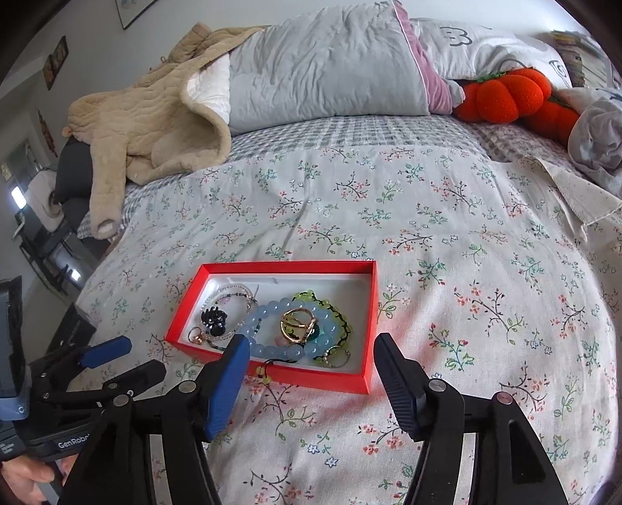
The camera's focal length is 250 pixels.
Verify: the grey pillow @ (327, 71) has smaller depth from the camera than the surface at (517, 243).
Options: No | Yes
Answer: No
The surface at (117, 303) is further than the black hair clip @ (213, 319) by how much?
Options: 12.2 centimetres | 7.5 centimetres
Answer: 12.2 centimetres
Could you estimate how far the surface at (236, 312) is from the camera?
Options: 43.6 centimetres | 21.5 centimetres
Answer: 21.5 centimetres
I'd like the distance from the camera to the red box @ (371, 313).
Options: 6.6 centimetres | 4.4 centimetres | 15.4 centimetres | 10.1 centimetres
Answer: 15.4 centimetres
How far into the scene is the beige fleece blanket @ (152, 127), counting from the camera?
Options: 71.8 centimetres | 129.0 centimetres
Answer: 71.8 centimetres
